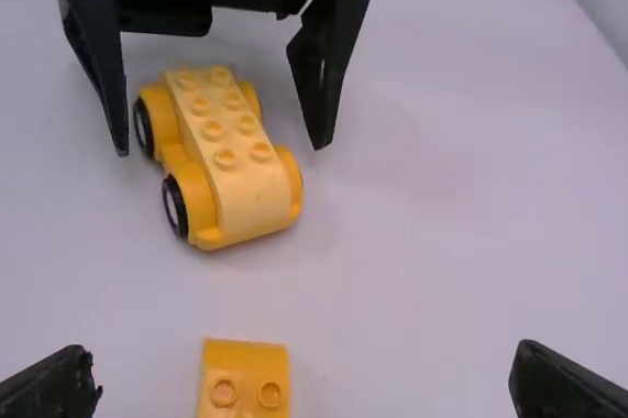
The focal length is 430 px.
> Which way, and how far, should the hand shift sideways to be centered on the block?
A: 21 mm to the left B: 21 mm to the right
A
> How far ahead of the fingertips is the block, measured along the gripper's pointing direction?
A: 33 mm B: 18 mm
A
